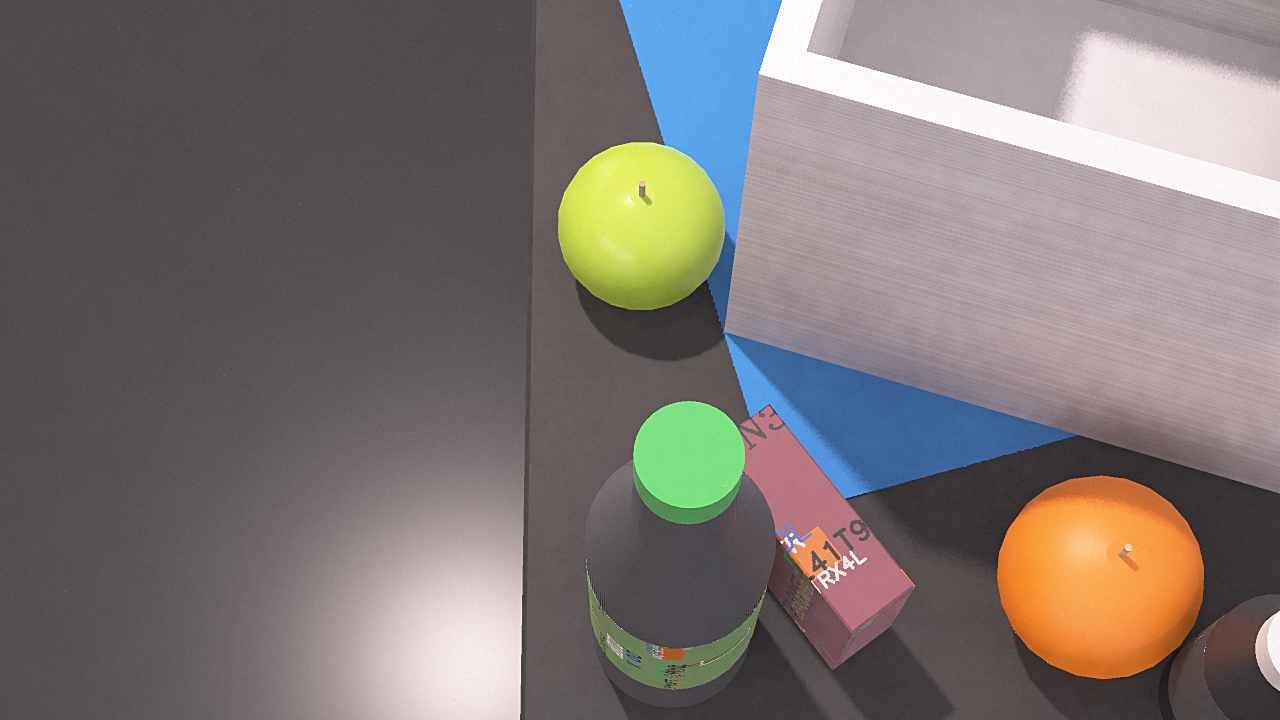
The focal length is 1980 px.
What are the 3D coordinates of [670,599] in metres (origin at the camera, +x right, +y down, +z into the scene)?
(0.009, 0.072, 0.595)

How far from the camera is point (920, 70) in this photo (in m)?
0.82

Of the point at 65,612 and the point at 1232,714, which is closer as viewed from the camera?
the point at 1232,714

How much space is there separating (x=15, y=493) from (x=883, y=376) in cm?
99.2

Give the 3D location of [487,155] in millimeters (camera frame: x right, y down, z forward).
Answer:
(-129, -173, 1671)

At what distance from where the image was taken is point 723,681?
28.54 inches

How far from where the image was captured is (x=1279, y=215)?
0.57 m

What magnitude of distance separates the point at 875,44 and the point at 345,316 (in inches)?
34.23

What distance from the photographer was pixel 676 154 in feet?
2.49

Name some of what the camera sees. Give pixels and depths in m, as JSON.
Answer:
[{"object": "bottle", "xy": [678, 559], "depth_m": 0.578}]

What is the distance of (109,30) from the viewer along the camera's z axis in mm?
1708

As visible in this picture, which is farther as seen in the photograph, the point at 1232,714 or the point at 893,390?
the point at 893,390

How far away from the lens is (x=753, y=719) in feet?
2.42

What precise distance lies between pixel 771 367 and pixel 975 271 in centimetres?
13.9

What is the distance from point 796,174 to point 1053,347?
130mm

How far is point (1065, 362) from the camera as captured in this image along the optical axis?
0.71m

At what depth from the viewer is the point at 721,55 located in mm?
829

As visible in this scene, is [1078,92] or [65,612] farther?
[65,612]
